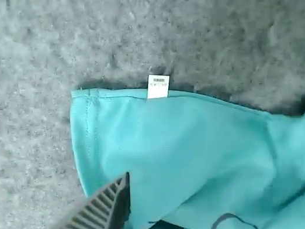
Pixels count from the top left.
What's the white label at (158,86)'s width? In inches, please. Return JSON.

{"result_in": 0.5}

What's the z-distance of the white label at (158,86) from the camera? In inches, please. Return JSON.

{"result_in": 6.5}

